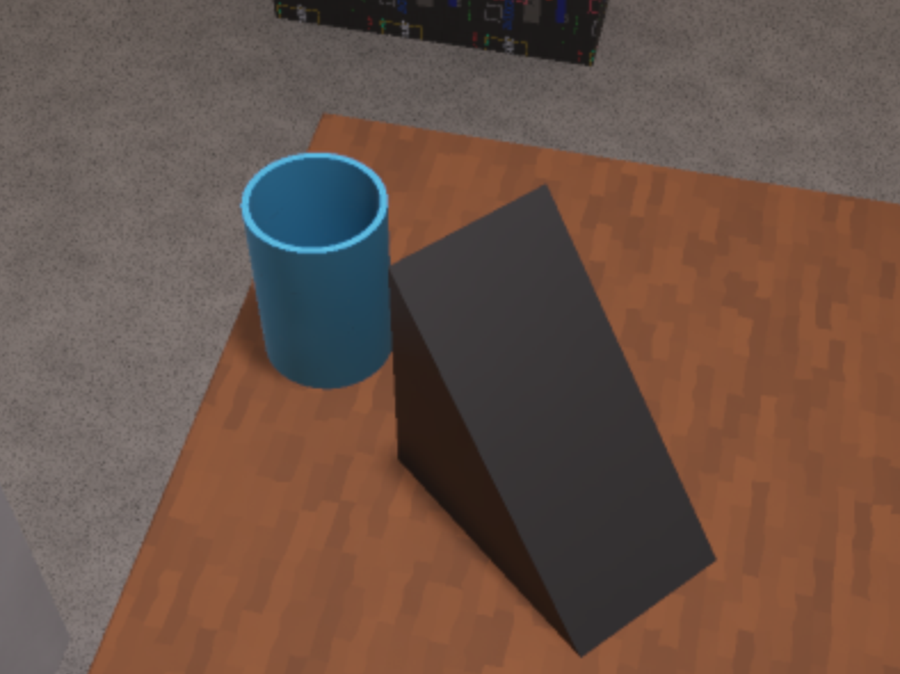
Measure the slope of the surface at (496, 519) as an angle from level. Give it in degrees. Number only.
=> 90
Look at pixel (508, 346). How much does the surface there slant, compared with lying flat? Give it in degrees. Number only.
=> 44
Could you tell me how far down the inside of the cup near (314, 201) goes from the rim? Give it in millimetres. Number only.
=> 89
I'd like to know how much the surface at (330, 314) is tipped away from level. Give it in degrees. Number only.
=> 90
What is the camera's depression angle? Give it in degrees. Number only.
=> 48
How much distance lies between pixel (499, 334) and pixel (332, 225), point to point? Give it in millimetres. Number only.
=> 142
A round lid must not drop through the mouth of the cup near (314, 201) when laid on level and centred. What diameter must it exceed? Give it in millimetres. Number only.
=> 58
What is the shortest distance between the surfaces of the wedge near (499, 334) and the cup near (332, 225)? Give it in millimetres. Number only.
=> 48
